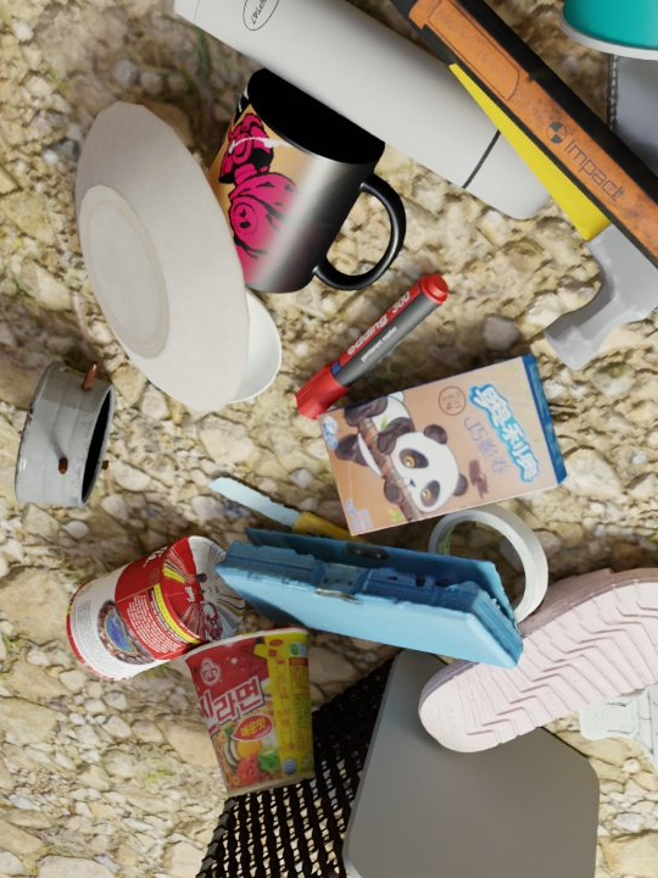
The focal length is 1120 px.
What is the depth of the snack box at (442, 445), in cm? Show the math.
Edges: (333, 478), (550, 418)
Real size ≈ 14.9 cm
Size in the image = √((550 - 333)² + (478 - 418)²) = 225 px
Distance = focal length · real size / size in the image = 1120 · 14.9 / 225 = 74.2 cm
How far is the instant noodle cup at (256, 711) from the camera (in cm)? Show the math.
Edges: (239, 635), (274, 787)
Real size ≈ 12.1 cm
Size in the image = √((274 - 239)² + (787 - 635)²) = 156 px
Distance = focal length · real size / size in the image = 1120 · 12.1 / 156 = 86.9 cm
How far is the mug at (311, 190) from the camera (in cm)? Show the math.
Edges: (267, 69), (268, 293)
Real size ≈ 12.9 cm
Size in the image = √((268 - 267)² + (293 - 69)²) = 224 px
Distance = focal length · real size / size in the image = 1120 · 12.9 / 224 = 64.5 cm
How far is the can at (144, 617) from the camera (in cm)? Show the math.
Edges: (70, 644), (224, 581)
Real size ≈ 13.4 cm
Size in the image = √((224 - 70)² + (644 - 581)²) = 166 px
Distance = focal length · real size / size in the image = 1120 · 13.4 / 166 = 90.4 cm
